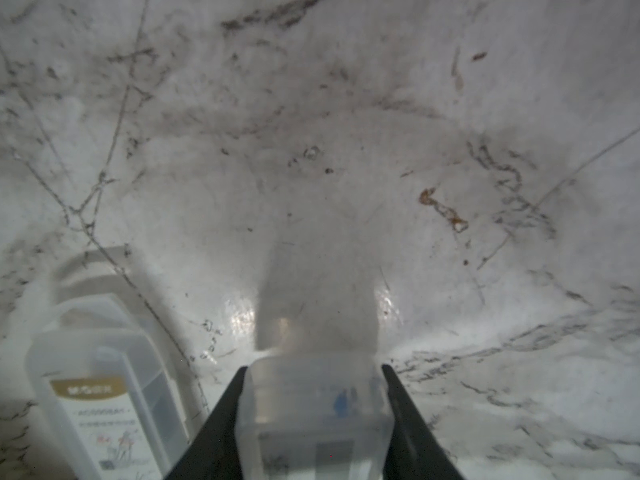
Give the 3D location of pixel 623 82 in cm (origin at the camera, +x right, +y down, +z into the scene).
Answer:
(8.3, -4.0, 7.4)

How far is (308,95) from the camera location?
0.08m

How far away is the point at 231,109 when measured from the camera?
7.7 centimetres

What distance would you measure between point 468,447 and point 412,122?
134mm

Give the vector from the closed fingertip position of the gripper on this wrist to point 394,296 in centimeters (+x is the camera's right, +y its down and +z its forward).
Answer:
(2.8, -3.0, 0.1)

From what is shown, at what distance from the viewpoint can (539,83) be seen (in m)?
0.07

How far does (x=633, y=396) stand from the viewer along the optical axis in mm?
114

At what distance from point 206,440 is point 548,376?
5.00 inches

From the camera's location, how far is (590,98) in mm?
75

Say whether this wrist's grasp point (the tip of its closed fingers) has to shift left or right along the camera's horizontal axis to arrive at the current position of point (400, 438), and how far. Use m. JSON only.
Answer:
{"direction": "right", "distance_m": 0.022}

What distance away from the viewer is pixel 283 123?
78 millimetres

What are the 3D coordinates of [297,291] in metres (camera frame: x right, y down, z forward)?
(-0.008, 0.017, 0.097)

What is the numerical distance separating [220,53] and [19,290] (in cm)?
10.7

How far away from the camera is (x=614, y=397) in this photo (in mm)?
114

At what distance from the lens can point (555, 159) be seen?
0.08 meters

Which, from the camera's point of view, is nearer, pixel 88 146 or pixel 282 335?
pixel 88 146

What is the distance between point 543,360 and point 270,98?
134 millimetres

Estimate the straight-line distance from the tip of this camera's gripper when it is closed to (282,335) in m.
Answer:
0.02

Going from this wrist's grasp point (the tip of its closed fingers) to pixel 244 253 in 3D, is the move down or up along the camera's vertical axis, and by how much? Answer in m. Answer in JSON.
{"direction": "up", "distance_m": 0.045}

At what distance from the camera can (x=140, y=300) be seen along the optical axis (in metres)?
0.10

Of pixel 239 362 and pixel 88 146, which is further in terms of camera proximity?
pixel 239 362

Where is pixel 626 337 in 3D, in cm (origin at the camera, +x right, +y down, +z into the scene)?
(11.5, 3.4, 10.3)

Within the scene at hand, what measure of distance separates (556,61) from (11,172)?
164 millimetres

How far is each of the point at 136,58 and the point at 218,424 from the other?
94mm

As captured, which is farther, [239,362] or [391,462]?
[239,362]
